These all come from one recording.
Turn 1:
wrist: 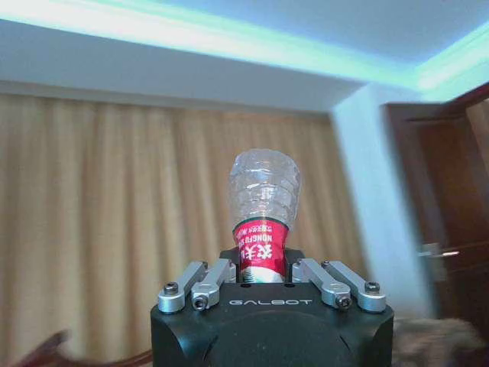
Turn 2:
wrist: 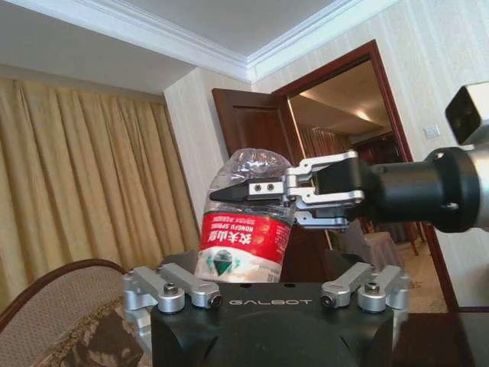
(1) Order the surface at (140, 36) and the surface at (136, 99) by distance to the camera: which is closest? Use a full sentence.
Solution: Of the surface at (140, 36) and the surface at (136, 99), nearest the camera position is the surface at (140, 36).
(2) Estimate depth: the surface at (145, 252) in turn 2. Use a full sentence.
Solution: Seen from the camera, the surface at (145, 252) in turn 2 lies at a depth of 8.0 feet.
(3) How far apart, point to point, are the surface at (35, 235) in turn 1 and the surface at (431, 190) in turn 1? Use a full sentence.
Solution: As the crow flies, the surface at (35, 235) in turn 1 to the surface at (431, 190) in turn 1 is 7.1 feet.
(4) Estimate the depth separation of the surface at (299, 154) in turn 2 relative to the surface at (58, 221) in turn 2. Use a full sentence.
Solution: The range offset of the surface at (299, 154) in turn 2 beyond the surface at (58, 221) in turn 2 is 1.9 feet.
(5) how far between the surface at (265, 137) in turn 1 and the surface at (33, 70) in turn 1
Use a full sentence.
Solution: The 3D distance between the surface at (265, 137) in turn 1 and the surface at (33, 70) in turn 1 comes to 4.8 feet.
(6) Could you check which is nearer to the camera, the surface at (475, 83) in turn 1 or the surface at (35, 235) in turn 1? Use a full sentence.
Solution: Between the surface at (475, 83) in turn 1 and the surface at (35, 235) in turn 1, the one more in the foreground is the surface at (35, 235) in turn 1.
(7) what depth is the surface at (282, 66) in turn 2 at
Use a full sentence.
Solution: From the lens, the surface at (282, 66) in turn 2 is about 8.7 feet away.
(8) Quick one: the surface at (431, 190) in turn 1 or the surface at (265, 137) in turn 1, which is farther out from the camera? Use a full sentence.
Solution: Comparing how far the surface at (265, 137) in turn 1 and the surface at (431, 190) in turn 1 are from the camera, the farther is the surface at (265, 137) in turn 1.
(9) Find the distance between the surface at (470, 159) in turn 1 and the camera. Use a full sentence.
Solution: The distance between the lens and the surface at (470, 159) in turn 1 is 6.3 feet.
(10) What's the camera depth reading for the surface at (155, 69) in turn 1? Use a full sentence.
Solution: Relative to the camera, the surface at (155, 69) in turn 1 sits at a depth of 5.0 feet.
